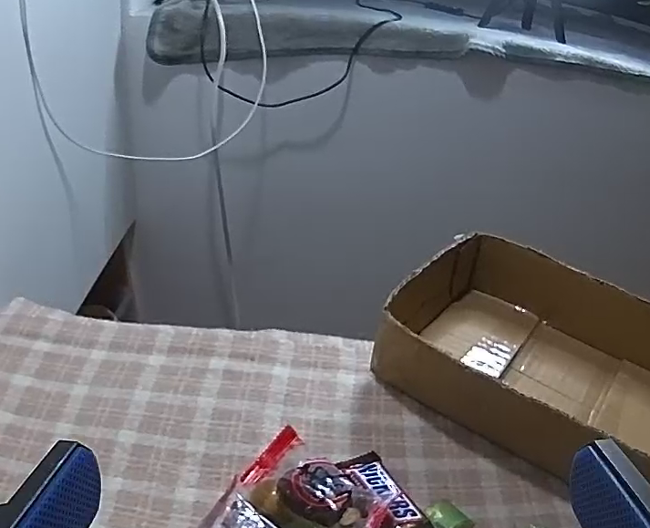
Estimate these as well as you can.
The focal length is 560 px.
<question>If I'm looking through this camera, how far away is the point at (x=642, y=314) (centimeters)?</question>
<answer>Its depth is about 42.0cm.</answer>
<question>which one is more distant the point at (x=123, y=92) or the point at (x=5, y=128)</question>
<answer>Looks like the point at (x=123, y=92).</answer>
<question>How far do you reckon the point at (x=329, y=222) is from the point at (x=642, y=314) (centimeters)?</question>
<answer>~50.8cm</answer>
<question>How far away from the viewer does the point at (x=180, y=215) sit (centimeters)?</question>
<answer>I'd say 84.9cm.</answer>
